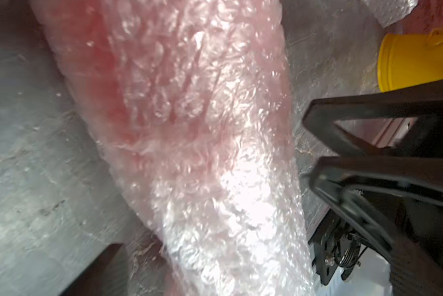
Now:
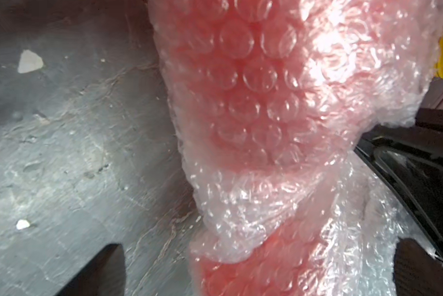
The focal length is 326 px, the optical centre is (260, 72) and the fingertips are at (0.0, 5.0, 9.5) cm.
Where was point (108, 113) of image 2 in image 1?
[64, 147]
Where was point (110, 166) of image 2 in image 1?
[66, 202]
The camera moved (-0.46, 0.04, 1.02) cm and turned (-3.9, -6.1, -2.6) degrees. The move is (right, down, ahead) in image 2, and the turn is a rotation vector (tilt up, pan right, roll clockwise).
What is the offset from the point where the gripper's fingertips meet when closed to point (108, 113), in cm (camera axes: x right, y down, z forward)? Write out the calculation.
Match in image 1: (64, 147)
Lens distortion: small
Corrected for the turn = (64, 147) rotated by (3.9, 6.1, 2.6) degrees = (108, 113)
Shift in x = 108 - 108 = 0 px, too small to triangulate
Depth ~ 15.0 cm
Right of the camera = (x - centre x) * depth / focal length = (108 - 260) * 15.0 / 326 = -7.0 cm
Down from the camera = (y - centre y) * depth / focal length = (113 - 72) * 15.0 / 326 = 1.9 cm
Offset = (right, down, depth) - fingertips = (-7.0, 1.9, 15.0) - (0.0, 5.0, 9.5) = (-7.0, -3.1, 5.5) cm
Would the fingertips close on that exact spot? no
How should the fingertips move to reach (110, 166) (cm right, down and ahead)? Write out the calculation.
Match in image 1: (66, 202)
Lens distortion: small
Corrected for the turn = (66, 202) rotated by (3.9, 6.1, 2.6) degrees = (109, 163)
Shift in y = 163 - 166 = -3 px, too small to triangulate
Depth ~ 15.6 cm
Right of the camera ~ -7.2 cm
Down from the camera ~ 4.2 cm
Offset = (right, down, depth) - fingertips = (-7.2, 4.2, 15.6) - (0.0, 5.0, 9.5) = (-7.2, -0.8, 6.1) cm
Would the fingertips close on that exact spot? no
